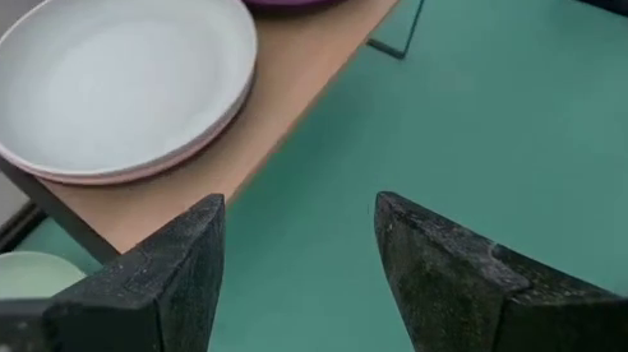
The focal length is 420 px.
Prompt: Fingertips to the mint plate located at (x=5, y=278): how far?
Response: 39.5 cm in a straight line.

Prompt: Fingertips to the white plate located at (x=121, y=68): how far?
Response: 25.4 cm in a straight line.

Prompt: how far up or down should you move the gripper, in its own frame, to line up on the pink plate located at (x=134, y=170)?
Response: Move the gripper 4.4 cm down.

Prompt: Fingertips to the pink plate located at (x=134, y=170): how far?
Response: 16.3 cm in a straight line.

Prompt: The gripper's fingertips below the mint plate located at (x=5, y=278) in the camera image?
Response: No.

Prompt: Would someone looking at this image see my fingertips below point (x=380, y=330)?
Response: No.

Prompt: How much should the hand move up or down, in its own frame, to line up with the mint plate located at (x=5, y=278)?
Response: Move 19.8 cm down.

